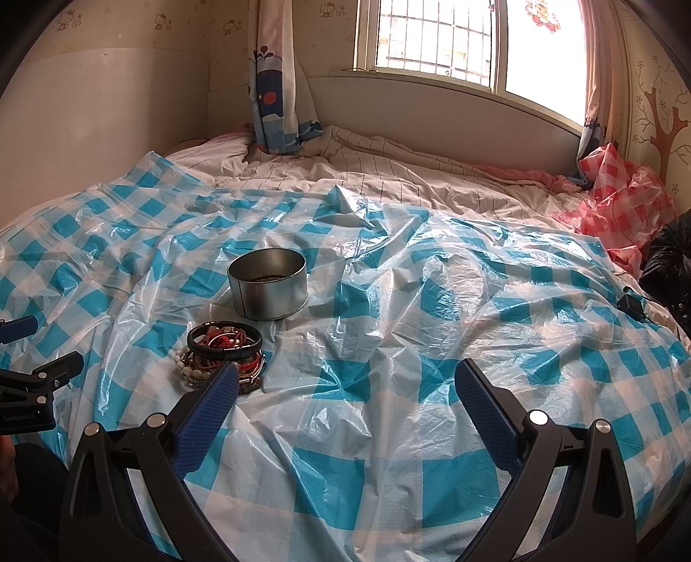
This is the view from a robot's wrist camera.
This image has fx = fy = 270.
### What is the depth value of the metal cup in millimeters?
361 millimetres

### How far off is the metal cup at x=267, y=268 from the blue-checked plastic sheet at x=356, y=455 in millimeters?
272 millimetres

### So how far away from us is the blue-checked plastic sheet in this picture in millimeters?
168 millimetres

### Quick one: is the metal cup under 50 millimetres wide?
no

